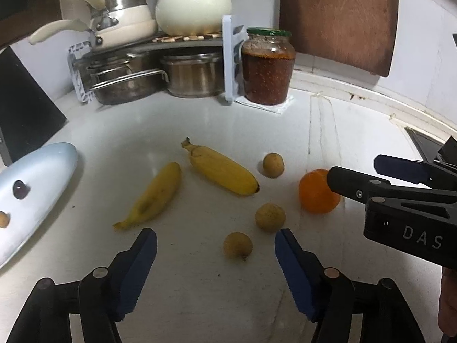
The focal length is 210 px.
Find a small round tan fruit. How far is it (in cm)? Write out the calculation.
Pixel: (238, 244)
Edges: (223, 244), (252, 247)
Size in pixels = √((252 − 223)² + (247 − 244)²) = 29 px
Real size ≈ 2.3 cm
Distance from the camera = focal length × real size / size in pixels = 210 × 2.3 / 29 = 16.7 cm
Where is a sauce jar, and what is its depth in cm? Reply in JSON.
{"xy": [268, 54], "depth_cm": 30.5}
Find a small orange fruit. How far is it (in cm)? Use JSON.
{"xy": [318, 198], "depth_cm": 18.0}
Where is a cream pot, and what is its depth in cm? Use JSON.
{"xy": [192, 4], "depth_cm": 28.7}
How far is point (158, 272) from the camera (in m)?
0.161
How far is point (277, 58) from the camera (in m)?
0.308
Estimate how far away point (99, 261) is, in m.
0.165
